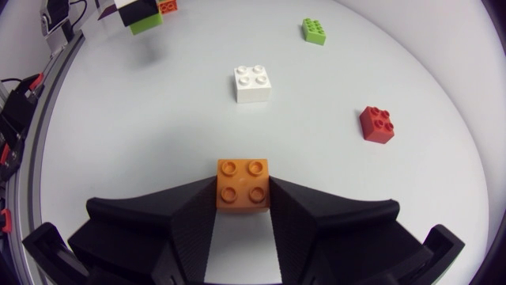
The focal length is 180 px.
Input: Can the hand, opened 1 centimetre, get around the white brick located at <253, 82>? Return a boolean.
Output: False
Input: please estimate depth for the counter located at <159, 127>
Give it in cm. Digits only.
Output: 15.3
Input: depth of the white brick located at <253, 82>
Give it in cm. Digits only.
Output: 16.0
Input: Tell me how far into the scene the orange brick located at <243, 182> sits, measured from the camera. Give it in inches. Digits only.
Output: 4.0
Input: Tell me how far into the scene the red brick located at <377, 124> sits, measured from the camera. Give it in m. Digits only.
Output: 0.142
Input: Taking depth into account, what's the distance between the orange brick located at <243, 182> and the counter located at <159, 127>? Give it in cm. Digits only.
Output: 9.9
